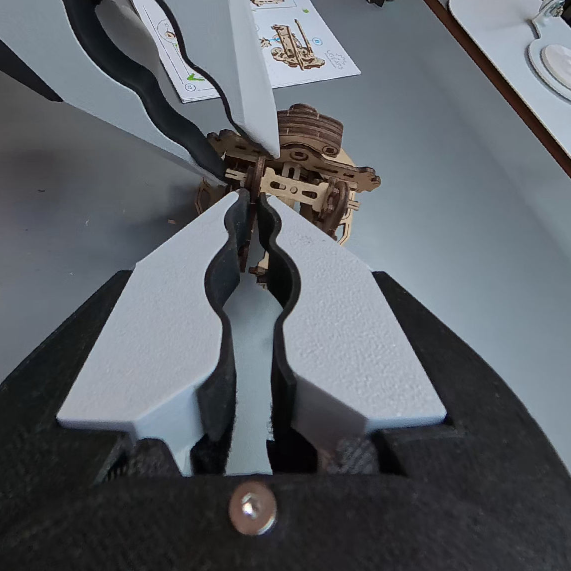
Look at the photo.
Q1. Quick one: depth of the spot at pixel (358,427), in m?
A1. 0.069

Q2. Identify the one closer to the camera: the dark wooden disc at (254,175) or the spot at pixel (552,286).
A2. dark wooden disc at (254,175)

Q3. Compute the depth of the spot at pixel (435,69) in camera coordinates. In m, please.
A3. 0.316

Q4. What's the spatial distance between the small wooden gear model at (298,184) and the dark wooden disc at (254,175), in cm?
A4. 1.8

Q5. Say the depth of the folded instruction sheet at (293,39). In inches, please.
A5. 10.7

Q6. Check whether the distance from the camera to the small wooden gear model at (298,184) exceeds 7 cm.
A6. yep

